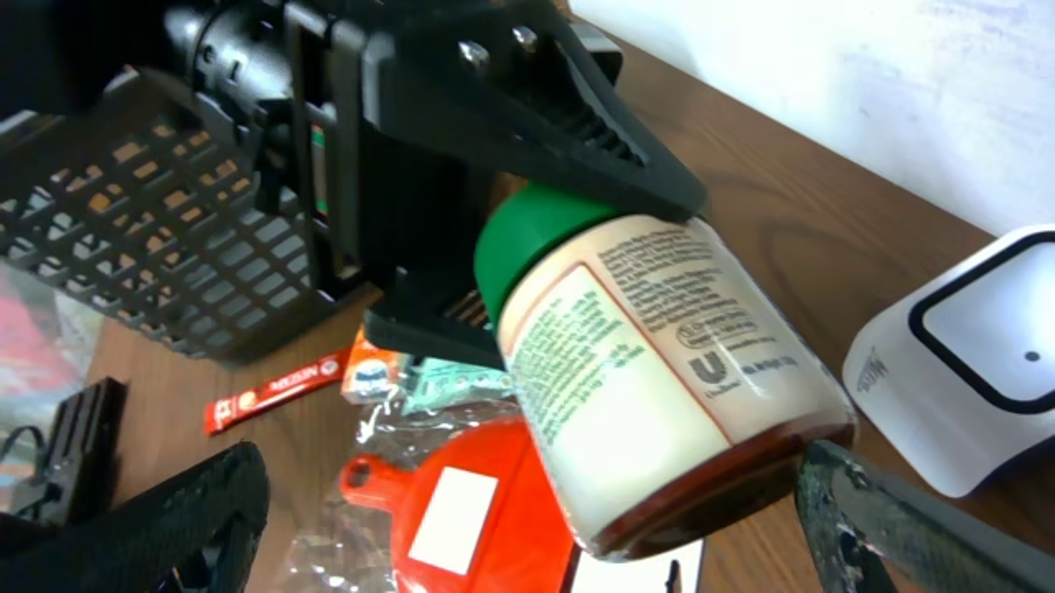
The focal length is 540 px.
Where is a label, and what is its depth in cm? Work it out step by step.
Pixel: (459, 503)
Edge pixels: (427, 509), (482, 528)
Size in the image = √((482 − 427)² + (528 − 509)²) = 58 px
Actual size ≈ 4.0 cm
Depth = focal length × actual size / size in the image = 540 × 4.0 / 58 = 37.2 cm
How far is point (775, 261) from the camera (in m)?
0.417
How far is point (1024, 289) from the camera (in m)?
0.263
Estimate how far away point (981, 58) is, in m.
0.330
